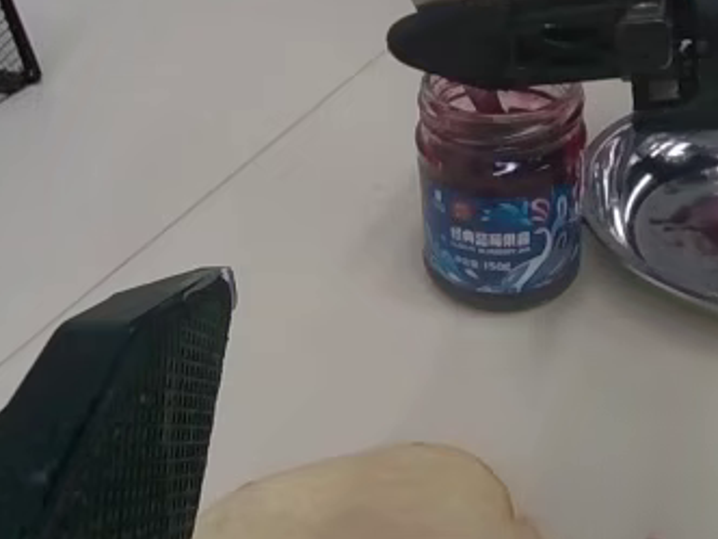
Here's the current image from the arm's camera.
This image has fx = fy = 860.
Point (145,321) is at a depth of 8 cm.
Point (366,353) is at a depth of 30 cm.
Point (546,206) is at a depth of 28 cm.
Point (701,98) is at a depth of 23 cm.
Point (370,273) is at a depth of 33 cm.
